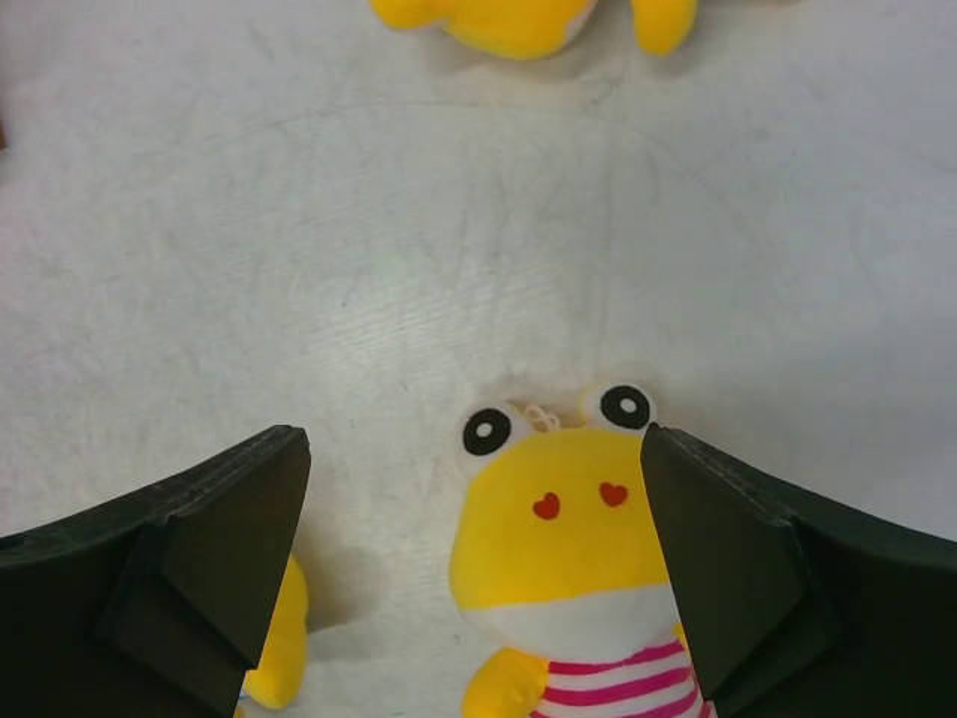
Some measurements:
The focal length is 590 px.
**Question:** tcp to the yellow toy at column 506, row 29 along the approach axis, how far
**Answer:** 8.1 in

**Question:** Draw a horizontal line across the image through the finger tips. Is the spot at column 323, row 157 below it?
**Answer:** no

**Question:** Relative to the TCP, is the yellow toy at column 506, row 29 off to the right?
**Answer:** yes

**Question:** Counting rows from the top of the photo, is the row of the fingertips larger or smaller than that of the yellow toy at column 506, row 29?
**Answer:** larger

